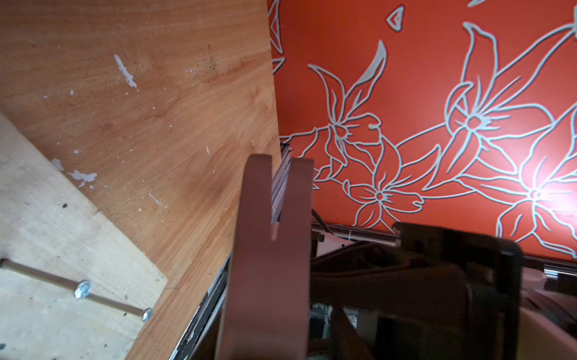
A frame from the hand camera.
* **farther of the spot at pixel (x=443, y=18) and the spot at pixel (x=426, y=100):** The spot at pixel (x=426, y=100).
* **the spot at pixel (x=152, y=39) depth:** 9.2 inches.
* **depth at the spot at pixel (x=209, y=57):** 12.8 inches.
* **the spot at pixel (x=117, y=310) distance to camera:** 7.0 inches.
